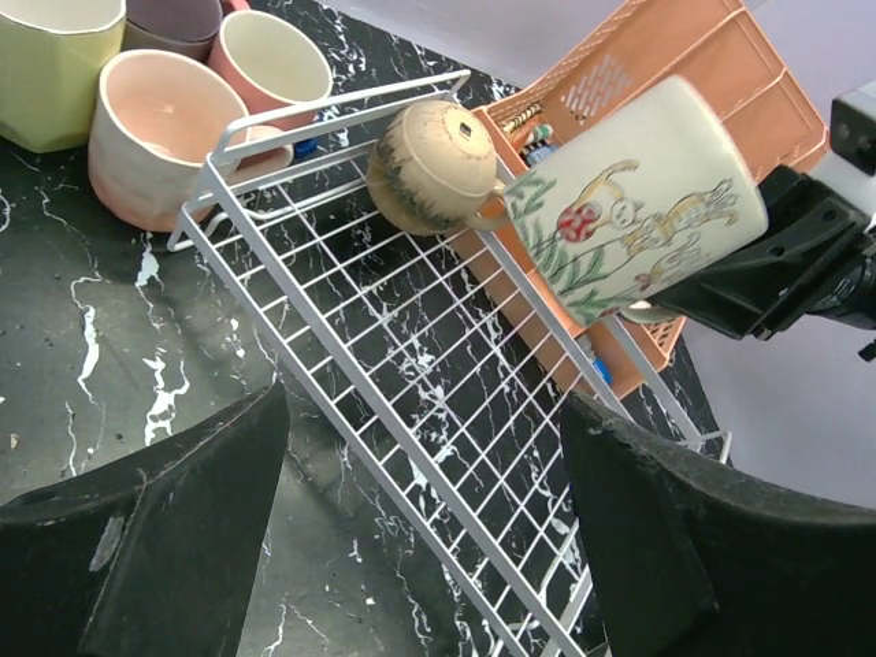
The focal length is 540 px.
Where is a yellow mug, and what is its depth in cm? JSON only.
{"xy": [56, 44], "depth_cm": 27.8}
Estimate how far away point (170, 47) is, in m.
0.350
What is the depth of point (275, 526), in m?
0.352
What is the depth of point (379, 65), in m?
0.618
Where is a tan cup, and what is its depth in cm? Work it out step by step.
Pixel: (166, 108)
Edge pixels: (103, 202), (195, 61)
Apparent size = √((195 − 103)² + (202 − 61)²) = 168 px
True size ≈ 11.1 cm
Depth = focal length × true size / apparent size = 540 × 11.1 / 168 = 35.7 cm
